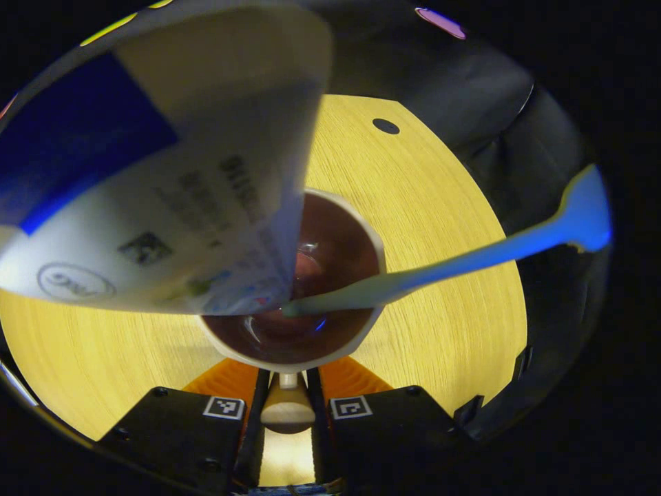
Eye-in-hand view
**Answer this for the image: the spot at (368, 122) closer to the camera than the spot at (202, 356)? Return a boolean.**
False

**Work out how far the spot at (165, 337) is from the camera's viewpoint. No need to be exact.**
Estimated at 9 inches.

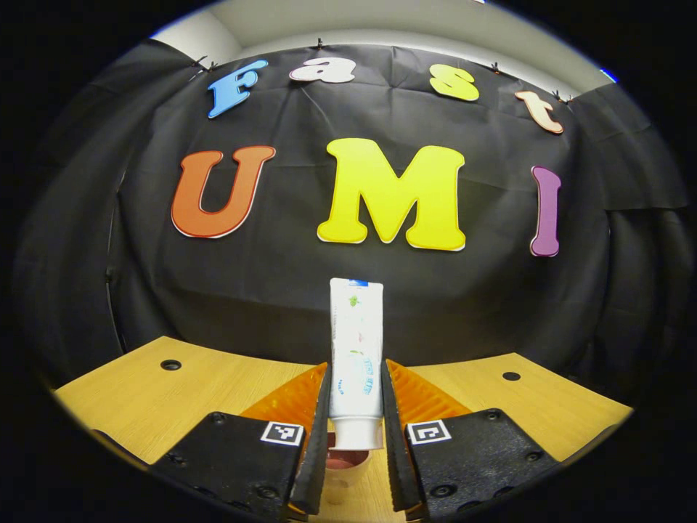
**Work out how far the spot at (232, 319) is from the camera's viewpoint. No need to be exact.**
Estimated at 18 inches.

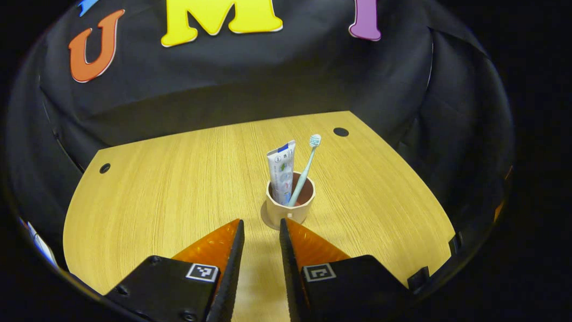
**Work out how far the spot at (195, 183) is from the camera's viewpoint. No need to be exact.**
Estimated at 13 inches.

